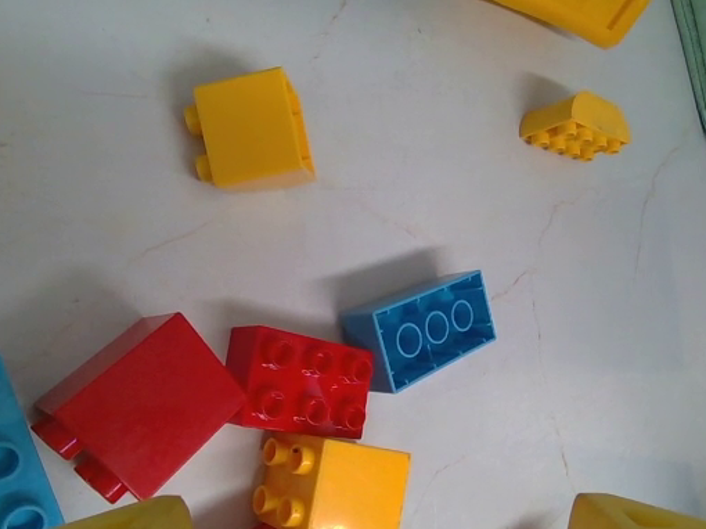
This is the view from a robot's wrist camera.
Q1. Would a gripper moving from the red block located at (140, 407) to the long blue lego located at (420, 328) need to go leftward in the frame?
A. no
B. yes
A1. A

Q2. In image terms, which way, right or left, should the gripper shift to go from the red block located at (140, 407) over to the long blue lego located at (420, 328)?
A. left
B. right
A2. B

